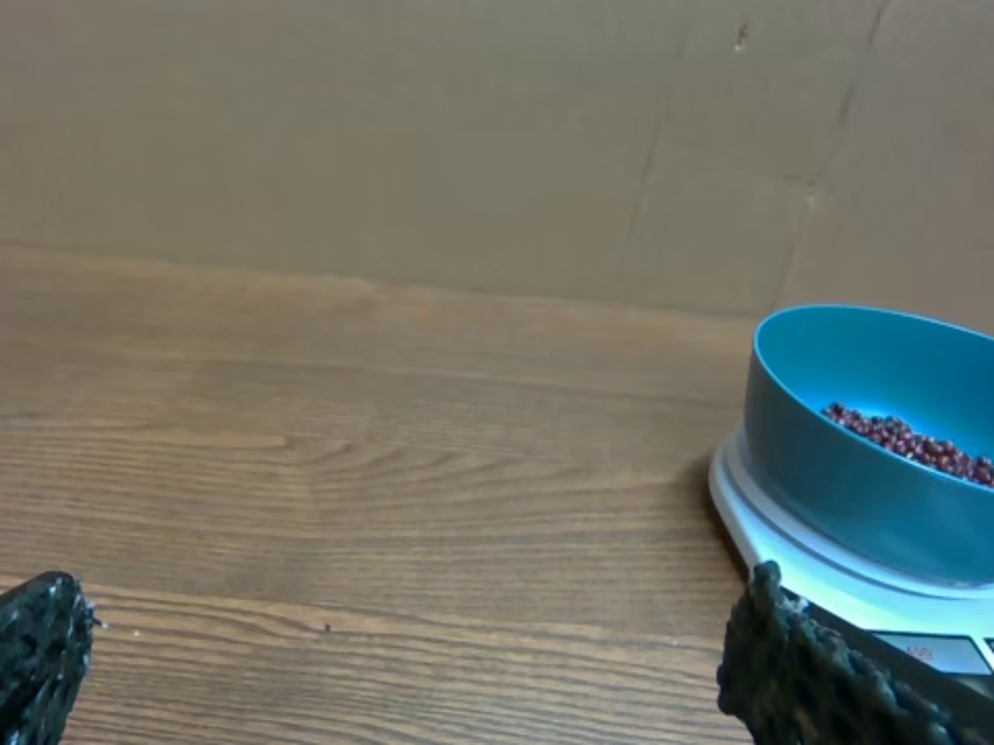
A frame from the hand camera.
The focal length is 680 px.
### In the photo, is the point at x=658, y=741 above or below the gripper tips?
below

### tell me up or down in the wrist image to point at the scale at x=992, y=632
down

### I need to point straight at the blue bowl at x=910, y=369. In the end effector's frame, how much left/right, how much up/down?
right by 27.5 cm, down by 9.0 cm

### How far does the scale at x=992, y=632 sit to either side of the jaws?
right by 24.6 cm

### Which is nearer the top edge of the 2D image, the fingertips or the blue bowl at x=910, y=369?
the blue bowl at x=910, y=369

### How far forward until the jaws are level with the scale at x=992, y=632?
13.8 cm

